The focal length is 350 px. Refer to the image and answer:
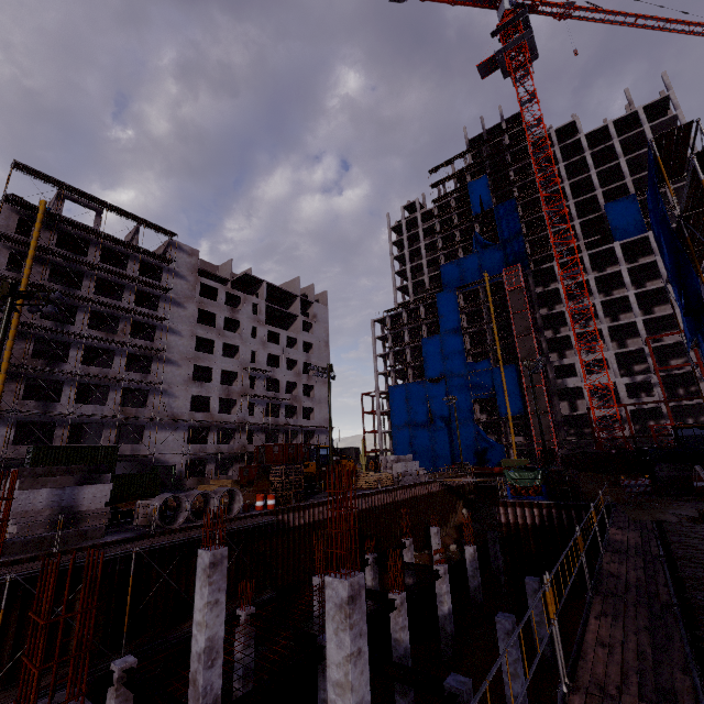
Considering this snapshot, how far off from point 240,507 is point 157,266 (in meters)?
36.1

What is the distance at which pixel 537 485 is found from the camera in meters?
23.0

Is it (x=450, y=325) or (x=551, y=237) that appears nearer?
(x=551, y=237)

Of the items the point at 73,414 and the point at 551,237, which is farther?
the point at 551,237

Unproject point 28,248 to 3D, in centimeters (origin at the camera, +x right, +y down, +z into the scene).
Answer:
(-3204, -1028, 3481)

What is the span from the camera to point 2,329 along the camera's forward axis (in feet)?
49.7

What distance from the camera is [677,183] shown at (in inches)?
2271

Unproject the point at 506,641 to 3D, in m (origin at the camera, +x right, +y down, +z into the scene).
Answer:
(6.00, 11.26, 13.67)

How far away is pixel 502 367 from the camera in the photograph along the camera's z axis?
56.5m

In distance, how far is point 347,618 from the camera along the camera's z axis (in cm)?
700

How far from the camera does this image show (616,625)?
6.54 metres

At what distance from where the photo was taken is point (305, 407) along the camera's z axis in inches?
2549

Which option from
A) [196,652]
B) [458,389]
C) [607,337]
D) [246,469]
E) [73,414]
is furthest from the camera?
[458,389]

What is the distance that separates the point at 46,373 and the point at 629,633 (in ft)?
145

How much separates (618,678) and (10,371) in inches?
1744

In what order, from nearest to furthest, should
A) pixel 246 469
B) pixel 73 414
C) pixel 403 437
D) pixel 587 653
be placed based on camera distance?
1. pixel 587 653
2. pixel 73 414
3. pixel 246 469
4. pixel 403 437

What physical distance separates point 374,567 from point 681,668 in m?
20.7

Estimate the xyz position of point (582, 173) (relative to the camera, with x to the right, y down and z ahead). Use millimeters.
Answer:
(42309, -32817, 64625)

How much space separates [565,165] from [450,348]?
39.0 m

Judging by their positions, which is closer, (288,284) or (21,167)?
(21,167)

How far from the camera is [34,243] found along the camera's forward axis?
110 ft

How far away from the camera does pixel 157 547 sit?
15961 millimetres

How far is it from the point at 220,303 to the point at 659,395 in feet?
200
